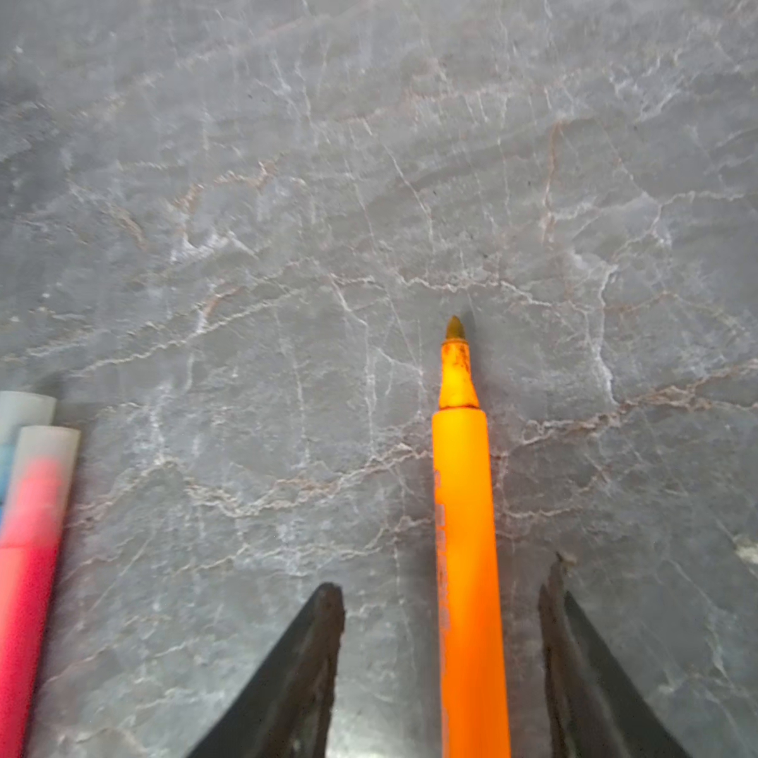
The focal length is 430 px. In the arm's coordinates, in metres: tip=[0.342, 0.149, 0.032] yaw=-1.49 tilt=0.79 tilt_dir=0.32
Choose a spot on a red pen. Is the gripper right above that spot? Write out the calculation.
Red pen: at (0, 667)
Where the gripper would land: (440, 605)
Offset right in the image ≈ -0.135 m
Offset up in the image ≈ -0.023 m
Image right, in the arm's axes = (cos(yaw), sin(yaw)) = (cos(-1.49), sin(-1.49)) = (0.081, -0.997)
Image up, in the arm's axes = (-sin(yaw), cos(yaw)) = (0.997, 0.081)
Move = offset right × image right + offset up × image up = -0.135 × (0.081, -0.997) + (-0.023) × (0.997, 0.081) = (-0.034, 0.133) m
Goal = tip + move = (0.342, 0.149) + (-0.034, 0.133) = (0.308, 0.282) m
Distance to move = √((-0.034)² + 0.133²) = 0.137 m
Lined up (within 0.02 m)? 0.137 ≥ 0.02, so no
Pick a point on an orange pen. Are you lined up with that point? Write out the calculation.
Orange pen: at (468, 577)
Where the gripper would land: (440, 605)
Offset right in the image ≈ 0.007 m
Offset up in the image ≈ 0.006 m
Image right, in the arm's axes = (cos(yaw), sin(yaw)) = (cos(-1.49), sin(-1.49)) = (0.081, -0.997)
Image up, in the arm's axes = (-sin(yaw), cos(yaw)) = (0.997, 0.081)
Move = offset right × image right + offset up × image up = 0.007 × (0.081, -0.997) + 0.006 × (0.997, 0.081) = (0.007, -0.006) m
Goal = tip + move = (0.342, 0.149) + (0.007, -0.006) = (0.349, 0.143) m
Distance to move = √(0.007² + (-0.006)²) = 0.009 m
Lined up (within 0.02 m)? 0.009 < 0.02, so yes
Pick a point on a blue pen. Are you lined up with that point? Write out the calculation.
Blue pen: at (22, 409)
Where the gripper would land: (440, 605)
Offset right in the image ≈ -0.153 m
Offset up in the image ≈ 0.051 m
Image right, in the arm's axes = (cos(yaw), sin(yaw)) = (cos(-1.49), sin(-1.49)) = (0.081, -0.997)
Image up, in the arm's axes = (-sin(yaw), cos(yaw)) = (0.997, 0.081)
Move = offset right × image right + offset up × image up = -0.153 × (0.081, -0.997) + 0.051 × (0.997, 0.081) = (0.038, 0.157) m
Goal = tip + move = (0.342, 0.149) + (0.038, 0.157) = (0.380, 0.306) m
Distance to move = √(0.038² + 0.157²) = 0.162 m
Lined up (within 0.02 m)? 0.162 ≥ 0.02, so no
